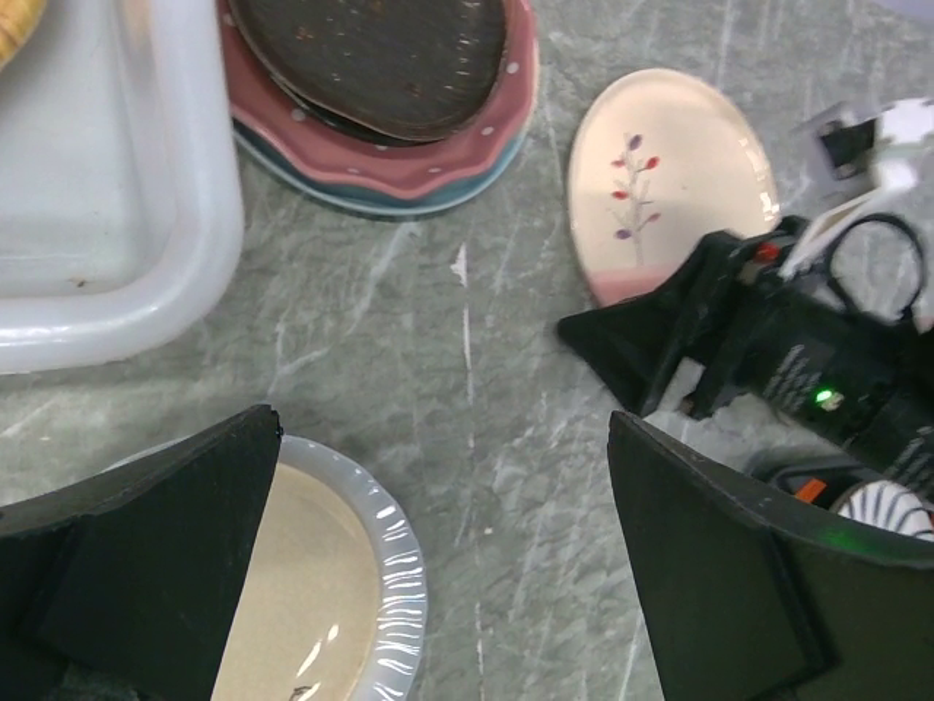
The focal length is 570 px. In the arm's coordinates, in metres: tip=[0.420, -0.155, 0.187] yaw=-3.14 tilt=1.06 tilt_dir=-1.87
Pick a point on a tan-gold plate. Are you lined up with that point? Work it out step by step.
Tan-gold plate: at (314, 584)
Going straight down, the gripper lands at: (303, 415)
Offset right in the picture ~ 0.001 m
Offset up in the picture ~ -0.078 m
Picture right, in the arm's axes = (cos(yaw), sin(yaw)) = (cos(-3.14), sin(-3.14)) = (-1.000, -0.002)
Picture up, in the arm's axes = (-sin(yaw), cos(yaw)) = (0.002, -1.000)
Move = offset right * picture right + offset up * picture up = 0.001 * (-1.000, -0.002) + (-0.078) * (0.002, -1.000) = (-0.001, 0.078) m
Goal = tip + move = (0.420, -0.155) + (-0.001, 0.078) = (0.419, -0.077) m
Length of the move = sqrt((-0.001)**2 + 0.078**2) = 0.078 m
Lined up (within 0.02 m)? 0.078 >= 0.02, so no
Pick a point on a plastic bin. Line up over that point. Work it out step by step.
Plastic bin: at (117, 219)
Going straight down, the gripper lands at: (303, 415)
Offset right in the picture ~ -0.090 m
Offset up in the picture ~ 0.089 m
Picture right, in the arm's axes = (cos(yaw), sin(yaw)) = (cos(-3.14), sin(-3.14)) = (-1.000, -0.002)
Picture up, in the arm's axes = (-sin(yaw), cos(yaw)) = (0.002, -1.000)
Move = offset right * picture right + offset up * picture up = -0.090 * (-1.000, -0.002) + 0.089 * (0.002, -1.000) = (0.090, -0.089) m
Goal = tip + move = (0.420, -0.155) + (0.090, -0.089) = (0.510, -0.244) m
Length of the move = sqrt(0.090**2 + (-0.089)**2) = 0.127 m
Lined up already (within 0.02 m)? 0.127 >= 0.02, so no
